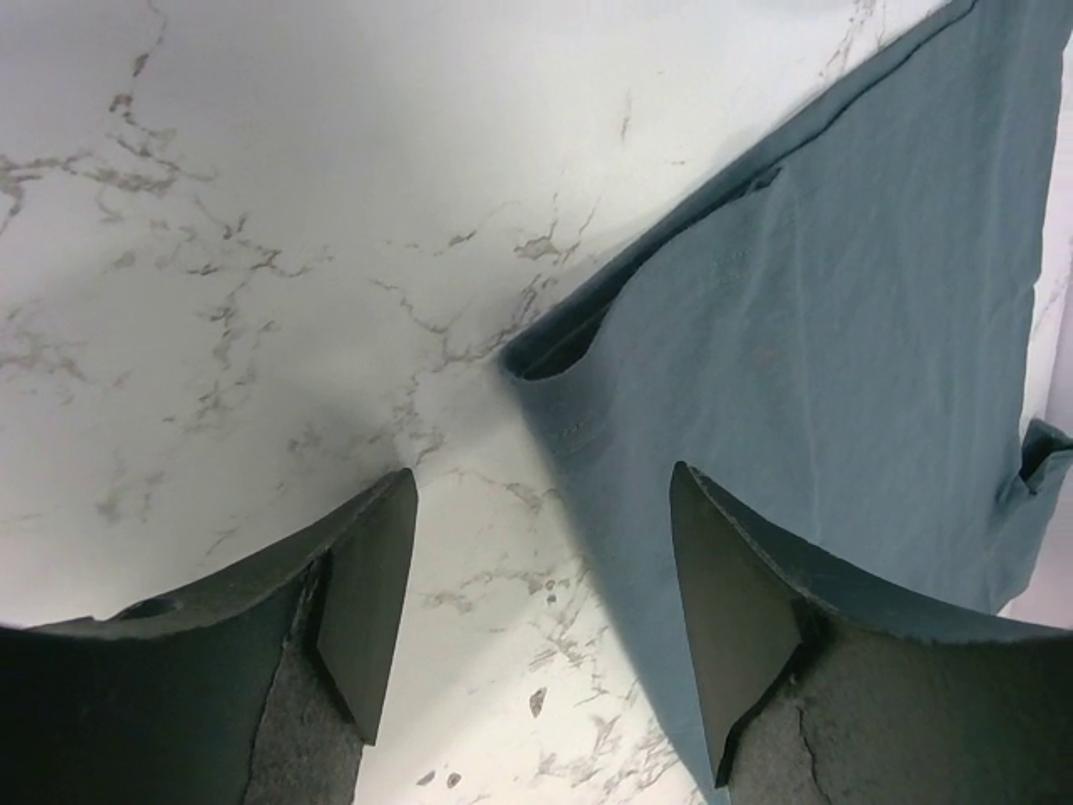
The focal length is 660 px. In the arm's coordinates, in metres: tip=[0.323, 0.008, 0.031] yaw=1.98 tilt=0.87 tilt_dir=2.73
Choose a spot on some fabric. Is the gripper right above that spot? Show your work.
Fabric: pixel (810, 336)
Where the gripper would land: (481, 458)
Gap right in the image ≈ 0.151 m
Gap up in the image ≈ 0.009 m
Image right, in the arm's axes = (cos(yaw), sin(yaw)) = (cos(1.98), sin(1.98)) = (-0.398, 0.917)
Image up, in the arm's axes = (-sin(yaw), cos(yaw)) = (-0.917, -0.398)
Move = gap right × image right + gap up × image up = 0.151 × (-0.398, 0.917) + 0.009 × (-0.917, -0.398) = (-0.068, 0.135) m
Goal = tip + move = (0.323, 0.008) + (-0.068, 0.135) = (0.255, 0.143) m
Distance to move = √((-0.068)² + 0.135²) = 0.151 m
Lined up (within 0.02 m)? 0.151 ≥ 0.02, so no
